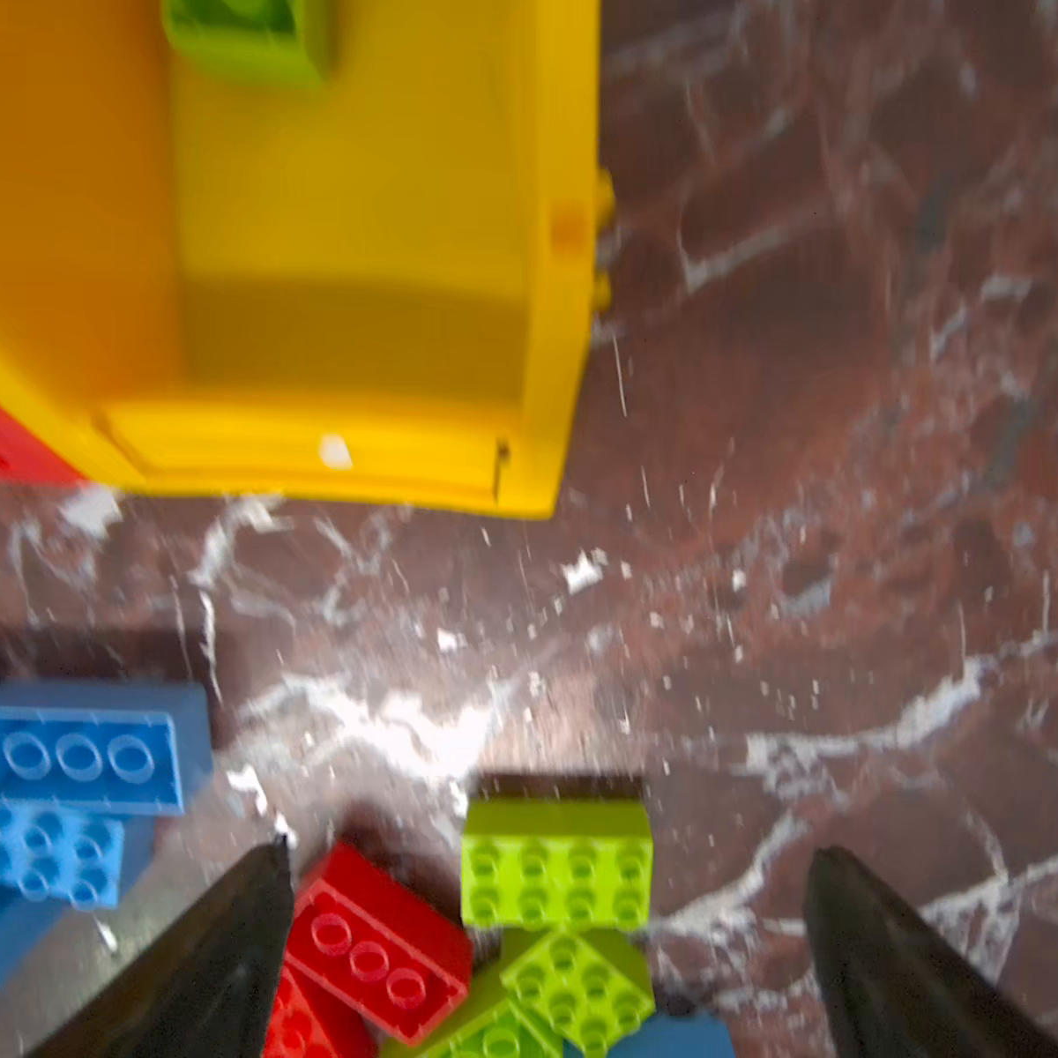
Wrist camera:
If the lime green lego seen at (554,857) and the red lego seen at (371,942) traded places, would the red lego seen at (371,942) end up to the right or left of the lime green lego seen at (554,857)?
Right
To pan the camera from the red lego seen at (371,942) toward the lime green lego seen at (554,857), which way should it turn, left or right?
Right
